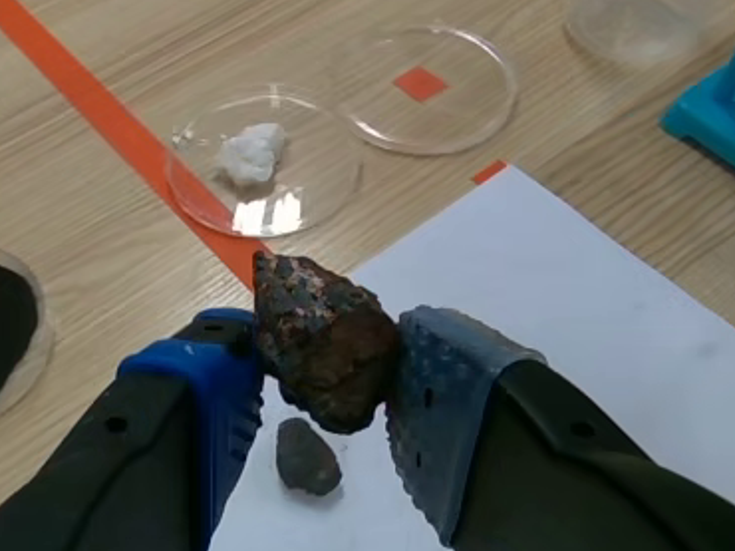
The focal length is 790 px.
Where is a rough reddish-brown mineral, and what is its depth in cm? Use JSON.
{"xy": [318, 339], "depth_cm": 13.8}
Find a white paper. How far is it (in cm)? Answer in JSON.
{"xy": [690, 396], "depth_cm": 29.4}
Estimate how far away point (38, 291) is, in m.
0.336
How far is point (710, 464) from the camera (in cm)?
28.0
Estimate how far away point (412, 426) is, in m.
0.141
